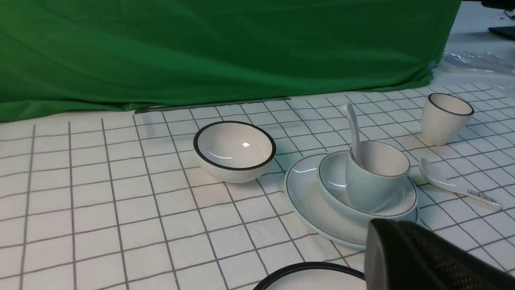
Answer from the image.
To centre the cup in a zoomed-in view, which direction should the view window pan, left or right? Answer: right
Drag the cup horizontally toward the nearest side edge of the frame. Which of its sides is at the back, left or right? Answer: left
